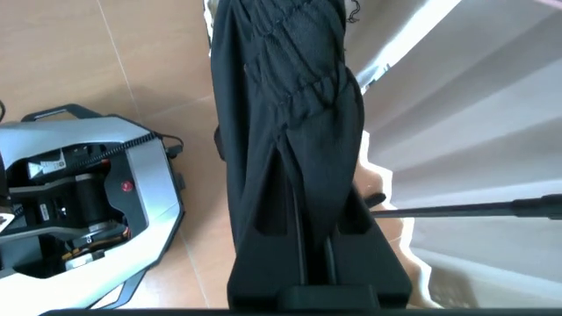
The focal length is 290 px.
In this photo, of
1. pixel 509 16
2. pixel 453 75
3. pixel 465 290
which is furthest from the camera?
pixel 465 290

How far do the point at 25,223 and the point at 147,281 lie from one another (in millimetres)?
451

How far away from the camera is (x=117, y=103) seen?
1.088 meters

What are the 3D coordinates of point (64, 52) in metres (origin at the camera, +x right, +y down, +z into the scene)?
(-0.839, -0.418, 1.086)

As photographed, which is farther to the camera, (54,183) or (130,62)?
(130,62)

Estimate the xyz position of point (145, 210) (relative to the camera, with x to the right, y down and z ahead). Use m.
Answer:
(-0.383, 0.147, 0.803)

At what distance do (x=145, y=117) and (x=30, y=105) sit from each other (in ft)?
1.347

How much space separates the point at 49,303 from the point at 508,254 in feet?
4.064

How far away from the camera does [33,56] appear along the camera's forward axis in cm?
106.6

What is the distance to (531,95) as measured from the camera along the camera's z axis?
1.855 feet

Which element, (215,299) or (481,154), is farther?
(215,299)

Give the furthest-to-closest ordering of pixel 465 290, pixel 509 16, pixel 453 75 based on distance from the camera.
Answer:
pixel 465 290
pixel 453 75
pixel 509 16

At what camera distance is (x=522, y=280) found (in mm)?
739

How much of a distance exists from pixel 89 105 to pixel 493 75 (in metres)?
1.288

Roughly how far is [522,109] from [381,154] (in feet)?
2.046

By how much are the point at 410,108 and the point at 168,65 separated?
93.5 centimetres

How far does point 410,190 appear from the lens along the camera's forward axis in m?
1.109

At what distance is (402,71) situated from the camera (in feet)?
2.921

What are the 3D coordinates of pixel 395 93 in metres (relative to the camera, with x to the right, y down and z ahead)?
(0.398, -0.224, 0.960)

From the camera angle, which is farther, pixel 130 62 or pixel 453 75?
pixel 130 62

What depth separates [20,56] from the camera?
41.66 inches

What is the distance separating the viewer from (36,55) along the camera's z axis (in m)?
1.068

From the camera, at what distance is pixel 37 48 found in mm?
1073
